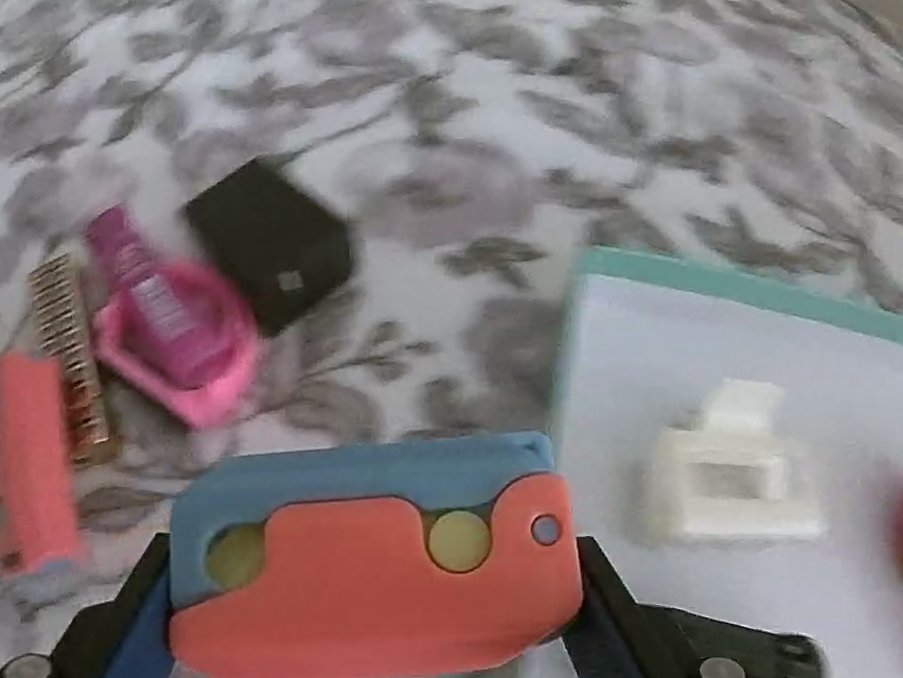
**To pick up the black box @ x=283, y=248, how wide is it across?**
My estimate is 3.9 centimetres.

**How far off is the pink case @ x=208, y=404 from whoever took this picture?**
That's 19.7 centimetres.

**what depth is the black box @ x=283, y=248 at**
About 20.2 centimetres from the camera.

